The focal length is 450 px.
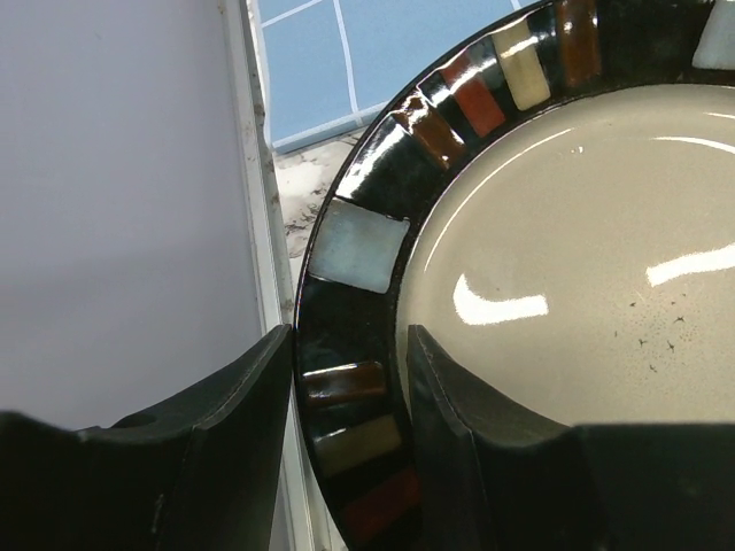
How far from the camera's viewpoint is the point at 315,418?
13.6cm

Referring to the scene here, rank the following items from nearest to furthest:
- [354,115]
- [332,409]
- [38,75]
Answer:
[332,409], [38,75], [354,115]

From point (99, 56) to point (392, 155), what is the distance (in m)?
0.143

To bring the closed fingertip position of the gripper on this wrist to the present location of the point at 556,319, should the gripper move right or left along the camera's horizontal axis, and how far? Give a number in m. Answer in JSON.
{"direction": "right", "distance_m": 0.069}

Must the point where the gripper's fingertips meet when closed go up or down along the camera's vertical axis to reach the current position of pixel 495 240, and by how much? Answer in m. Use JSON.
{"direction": "up", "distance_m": 0.033}

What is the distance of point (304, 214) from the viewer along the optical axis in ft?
0.735

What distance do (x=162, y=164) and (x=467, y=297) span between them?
0.160 m

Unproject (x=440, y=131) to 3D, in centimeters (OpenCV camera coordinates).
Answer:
(2.3, -5.0, 15.0)

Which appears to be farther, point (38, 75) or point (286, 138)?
point (286, 138)

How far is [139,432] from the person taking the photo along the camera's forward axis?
0.064m

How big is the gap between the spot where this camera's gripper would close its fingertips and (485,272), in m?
0.052

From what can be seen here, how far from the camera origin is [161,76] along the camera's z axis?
0.748ft

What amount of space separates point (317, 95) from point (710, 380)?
0.202 m

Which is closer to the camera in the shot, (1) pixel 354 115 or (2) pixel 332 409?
(2) pixel 332 409

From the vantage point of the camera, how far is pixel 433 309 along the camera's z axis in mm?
157

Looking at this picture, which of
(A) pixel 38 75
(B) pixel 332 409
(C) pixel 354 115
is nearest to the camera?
(B) pixel 332 409

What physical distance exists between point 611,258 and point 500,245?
36 mm

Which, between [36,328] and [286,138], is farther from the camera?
[286,138]

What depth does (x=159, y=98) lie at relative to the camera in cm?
22.4

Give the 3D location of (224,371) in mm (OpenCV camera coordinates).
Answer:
(-33, 21, 103)

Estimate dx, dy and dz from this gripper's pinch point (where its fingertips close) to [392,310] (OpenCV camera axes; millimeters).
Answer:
(14, -9, 2)

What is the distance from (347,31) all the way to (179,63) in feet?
0.311

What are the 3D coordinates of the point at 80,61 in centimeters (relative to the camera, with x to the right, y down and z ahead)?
(-11.9, -9.0, 18.2)

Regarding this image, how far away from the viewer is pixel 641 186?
5.80 inches

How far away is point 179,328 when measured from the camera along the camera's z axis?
203mm

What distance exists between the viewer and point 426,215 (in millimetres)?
156

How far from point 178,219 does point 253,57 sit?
0.122 m
